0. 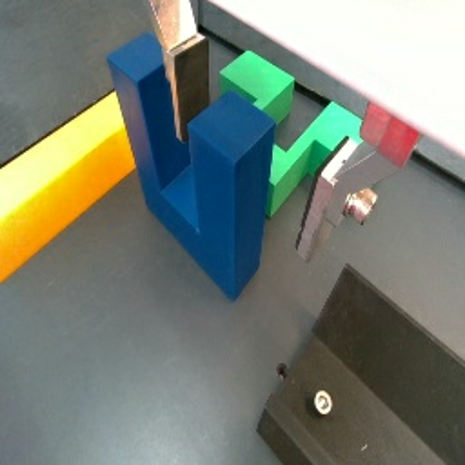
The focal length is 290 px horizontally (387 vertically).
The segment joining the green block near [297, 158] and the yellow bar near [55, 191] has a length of 0.19 meters.
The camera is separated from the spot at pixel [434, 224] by 0.23 meters.
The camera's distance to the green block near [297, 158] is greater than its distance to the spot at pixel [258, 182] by 0.08 meters.
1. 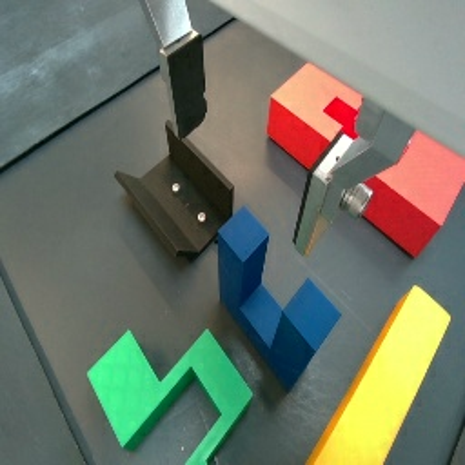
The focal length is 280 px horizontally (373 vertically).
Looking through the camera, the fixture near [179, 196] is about 0.36 meters away.
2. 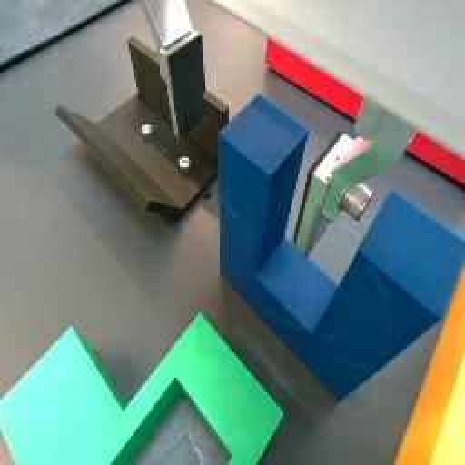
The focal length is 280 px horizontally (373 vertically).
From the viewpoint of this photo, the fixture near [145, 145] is 0.26 meters away.
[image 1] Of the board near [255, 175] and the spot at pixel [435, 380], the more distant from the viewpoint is the board near [255, 175].
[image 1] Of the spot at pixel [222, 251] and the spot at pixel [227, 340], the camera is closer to the spot at pixel [222, 251].
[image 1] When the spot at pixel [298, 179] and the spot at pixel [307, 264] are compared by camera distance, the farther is the spot at pixel [298, 179].
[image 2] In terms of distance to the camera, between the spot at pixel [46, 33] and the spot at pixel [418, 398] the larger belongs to the spot at pixel [46, 33].
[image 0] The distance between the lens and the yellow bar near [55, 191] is 0.21 meters.
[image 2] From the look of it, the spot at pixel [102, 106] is 0.29 meters from the camera.
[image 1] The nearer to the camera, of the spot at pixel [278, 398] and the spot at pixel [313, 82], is the spot at pixel [278, 398].
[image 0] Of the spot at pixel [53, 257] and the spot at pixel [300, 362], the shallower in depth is the spot at pixel [300, 362].
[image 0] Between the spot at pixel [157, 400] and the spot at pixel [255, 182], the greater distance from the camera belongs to the spot at pixel [157, 400].
